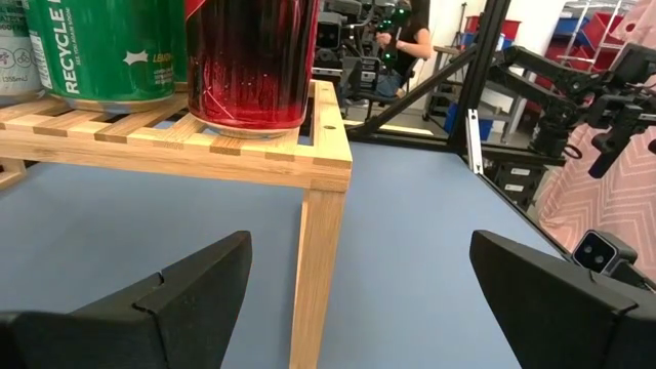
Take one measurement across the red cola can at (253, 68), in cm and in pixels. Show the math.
Real size ~ 6.1 cm
Opposite edges: (189, 68), (311, 68)
Apparent size = 311 - 189 = 122 px
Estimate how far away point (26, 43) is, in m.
0.175
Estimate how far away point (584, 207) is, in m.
2.252
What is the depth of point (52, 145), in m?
0.162
